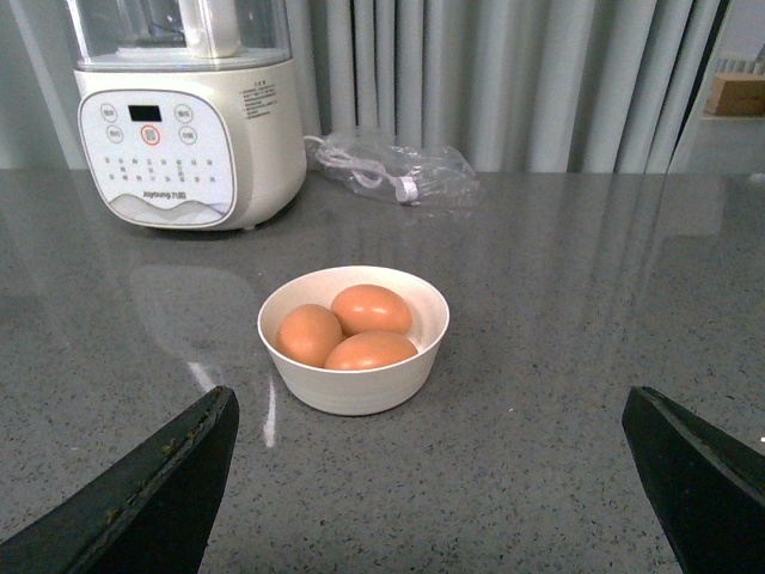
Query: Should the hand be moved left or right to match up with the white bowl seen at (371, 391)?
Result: left
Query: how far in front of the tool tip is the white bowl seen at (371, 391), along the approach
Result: 123 mm
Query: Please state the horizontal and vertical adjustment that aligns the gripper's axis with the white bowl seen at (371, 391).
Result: left: 15 mm; down: 108 mm
